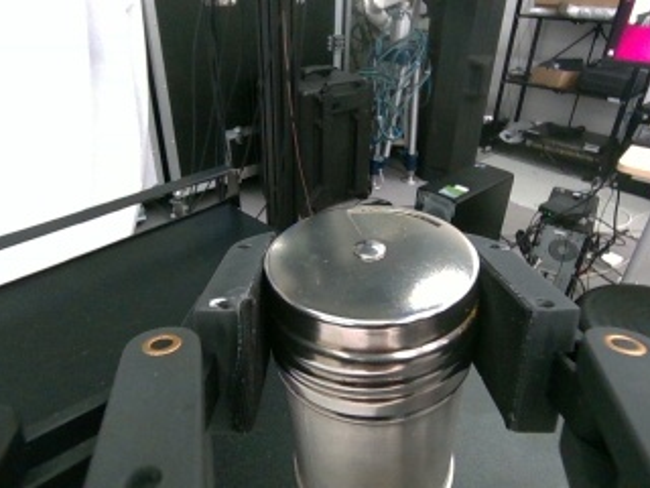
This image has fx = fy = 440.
How far is the steel canister located at <372, 336> from where the picture was taken? No need to be exact.
70 mm
Find the distance between the spot at <602, 242> and the camera. No need to be exact.
1750 mm
Depth-wise, the spot at <321, 175> or the spot at <277, 171>: which comes first?
the spot at <277, 171>
